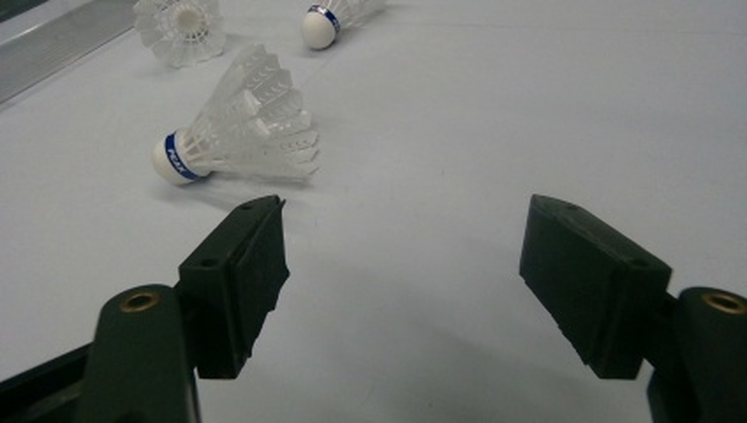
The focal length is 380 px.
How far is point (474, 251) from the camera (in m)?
0.15
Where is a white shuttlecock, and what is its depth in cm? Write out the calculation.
Pixel: (177, 23)
Edges: (140, 33), (222, 33)
Size in pixels = 222 - 140 = 82 px
True size ~ 5.9 cm
Depth = focal length * true size / size in pixels = 380 * 5.9 / 82 = 27.3 cm
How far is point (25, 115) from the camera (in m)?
0.29
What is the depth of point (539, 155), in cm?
17.7
